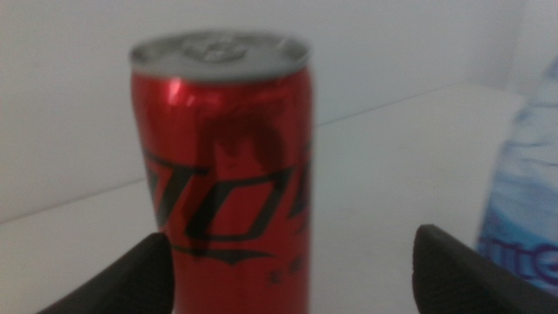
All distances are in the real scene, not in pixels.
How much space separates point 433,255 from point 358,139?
316 mm

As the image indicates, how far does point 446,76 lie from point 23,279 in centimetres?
53.1

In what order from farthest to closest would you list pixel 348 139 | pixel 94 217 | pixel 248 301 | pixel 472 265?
1. pixel 348 139
2. pixel 94 217
3. pixel 248 301
4. pixel 472 265

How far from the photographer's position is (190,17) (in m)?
0.31

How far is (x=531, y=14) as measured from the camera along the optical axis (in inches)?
24.85

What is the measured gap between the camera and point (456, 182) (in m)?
0.34

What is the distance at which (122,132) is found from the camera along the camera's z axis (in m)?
0.32

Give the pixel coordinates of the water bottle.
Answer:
[527,201]

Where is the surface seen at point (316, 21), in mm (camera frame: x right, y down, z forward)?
(32, -134, 383)

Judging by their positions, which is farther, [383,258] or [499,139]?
[499,139]

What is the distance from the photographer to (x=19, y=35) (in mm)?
250

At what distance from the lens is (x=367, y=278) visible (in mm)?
238

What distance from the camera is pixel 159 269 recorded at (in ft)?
0.35

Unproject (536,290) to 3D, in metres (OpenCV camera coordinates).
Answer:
(0.051, 0.026, 0.080)

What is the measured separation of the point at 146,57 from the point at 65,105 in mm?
66

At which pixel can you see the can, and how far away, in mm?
(228, 187), 245 mm

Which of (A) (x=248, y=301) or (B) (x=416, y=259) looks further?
(A) (x=248, y=301)

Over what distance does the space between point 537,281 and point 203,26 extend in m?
0.28

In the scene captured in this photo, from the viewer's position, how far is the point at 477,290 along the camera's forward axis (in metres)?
0.08
